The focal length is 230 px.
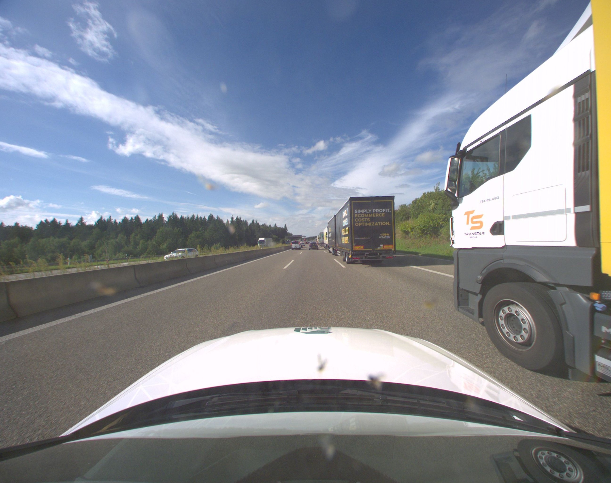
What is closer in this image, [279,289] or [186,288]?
[279,289]

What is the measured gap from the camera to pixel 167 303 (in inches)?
240

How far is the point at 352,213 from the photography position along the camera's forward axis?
13.0 m

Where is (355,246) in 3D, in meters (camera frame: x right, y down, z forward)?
(2.57, 0.36, 13.00)

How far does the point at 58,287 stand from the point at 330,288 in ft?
24.4

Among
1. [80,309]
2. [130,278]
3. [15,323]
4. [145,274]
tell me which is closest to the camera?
[15,323]

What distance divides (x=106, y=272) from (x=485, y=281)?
33.1 ft

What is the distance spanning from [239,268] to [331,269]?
18.7 ft

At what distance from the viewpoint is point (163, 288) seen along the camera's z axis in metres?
8.23

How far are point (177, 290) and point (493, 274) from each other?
8.46 meters

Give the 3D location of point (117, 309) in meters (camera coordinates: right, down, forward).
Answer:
(-4.75, 1.68, 5.63)

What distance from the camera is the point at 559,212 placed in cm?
234

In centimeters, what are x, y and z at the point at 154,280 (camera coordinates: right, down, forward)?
(-639, 163, 942)

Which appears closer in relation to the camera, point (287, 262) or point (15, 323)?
point (15, 323)

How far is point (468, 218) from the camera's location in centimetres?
365

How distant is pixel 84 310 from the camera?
556cm

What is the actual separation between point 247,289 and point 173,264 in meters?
5.64

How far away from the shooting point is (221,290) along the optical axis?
760 centimetres

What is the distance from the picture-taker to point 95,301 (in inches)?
251

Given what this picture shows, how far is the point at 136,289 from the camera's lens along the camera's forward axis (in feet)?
26.7

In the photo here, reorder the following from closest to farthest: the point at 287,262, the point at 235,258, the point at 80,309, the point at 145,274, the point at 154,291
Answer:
the point at 80,309 < the point at 154,291 < the point at 145,274 < the point at 287,262 < the point at 235,258

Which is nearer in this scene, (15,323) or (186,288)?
(15,323)

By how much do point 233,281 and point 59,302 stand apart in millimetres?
4827
